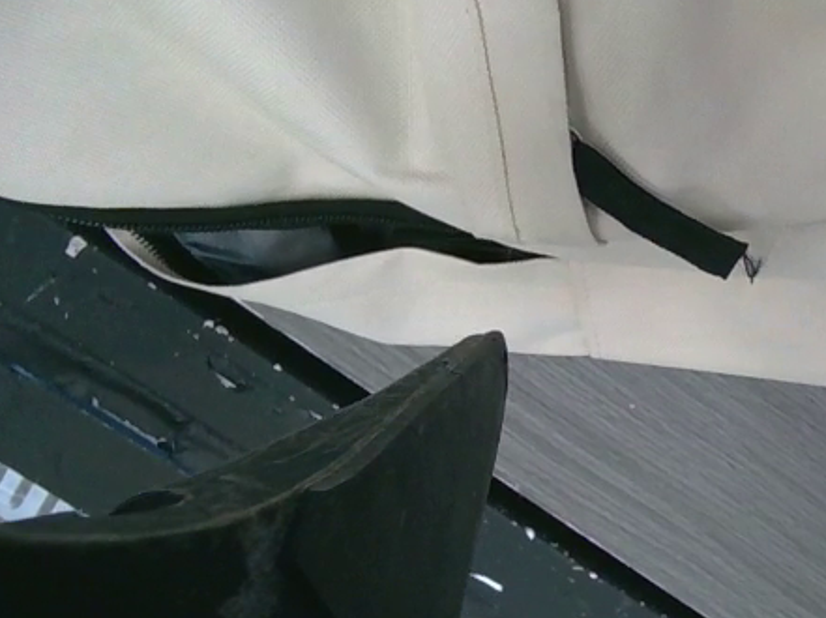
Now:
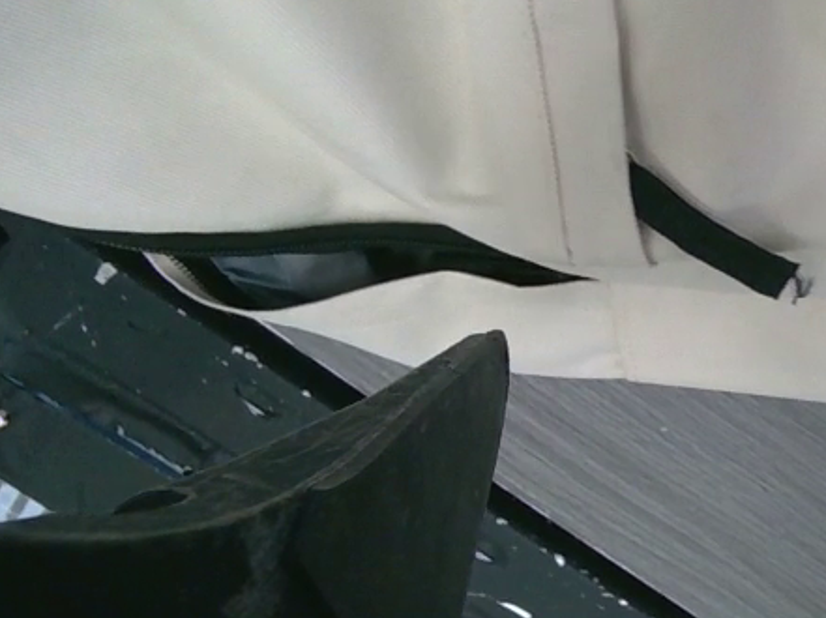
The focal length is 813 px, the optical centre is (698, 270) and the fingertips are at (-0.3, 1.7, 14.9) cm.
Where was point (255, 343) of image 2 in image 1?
[226, 317]
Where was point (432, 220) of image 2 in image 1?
[386, 196]
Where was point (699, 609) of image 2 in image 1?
[668, 583]
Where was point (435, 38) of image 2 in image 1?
[380, 13]
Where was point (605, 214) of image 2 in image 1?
[551, 191]
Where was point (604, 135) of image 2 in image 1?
[547, 113]
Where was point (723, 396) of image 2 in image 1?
[691, 374]
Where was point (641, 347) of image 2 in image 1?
[604, 324]
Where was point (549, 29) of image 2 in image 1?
[491, 5]
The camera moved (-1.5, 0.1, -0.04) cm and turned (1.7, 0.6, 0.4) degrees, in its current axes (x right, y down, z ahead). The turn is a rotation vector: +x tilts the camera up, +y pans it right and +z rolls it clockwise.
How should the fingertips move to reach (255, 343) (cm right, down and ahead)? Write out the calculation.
In image 1: (226, 317)
Lens distortion: small
Corrected for the turn = (226, 317) rotated by (-1.7, -0.6, -0.4) degrees = (214, 345)
Parallax in x = 214 − 255 = -41 px
Pixels from centre = 214 − 698 = -484 px
Depth = (focal length × move right − pixels from centre × move ahead) / parallax = (813 × (-1.5) − (-484) × (-0.04)) / (-41) = (-1219.5 − 19.36) / (-41) = -1238.86 / (-41) = 30.2 cm
Right of the camera = (x − centre x) × depth / focal length = (255 − 698) × 30.2 / 813 = -16.5 cm
Down from the camera = (y − centre y) × depth / focal length = (343 − 270) × 30.2 / 813 = 2.7 cm
Offset = (right, down, depth) − fingertips = (-16.5, 2.7, 30.2) − (-0.3, 1.7, 14.9) = (-16.2, 1.0, 15.3) cm
Between the fingers? no
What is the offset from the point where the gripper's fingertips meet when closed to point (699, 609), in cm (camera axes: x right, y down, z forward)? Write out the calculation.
In image 1: (668, 583)
Lens distortion: small
Corrected for the turn = (668, 583) rotated by (-1.7, -0.6, -0.4) degrees = (661, 611)
Parallax in x = 661 − 699 = -38 px
Pixels from centre = 661 − 698 = -37 px
Depth = (focal length × move right − pixels from centre × move ahead) / parallax = (813 × (-1.5) − (-37) × (-0.04)) / (-38) = (-1219.5 − 1.48) / (-38) = -1220.98 / (-38) = 32.1 cm
Right of the camera = (x − centre x) × depth / focal length = (699 − 698) × 32.1 / 813 = 0.0 cm
Down from the camera = (y − centre y) × depth / focal length = (609 − 270) × 32.1 / 813 = 13.4 cm
Offset = (right, down, depth) − fingertips = (0.0, 13.4, 32.1) − (-0.3, 1.7, 14.9) = (0.3, 11.7, 17.2) cm
Between the fingers? no
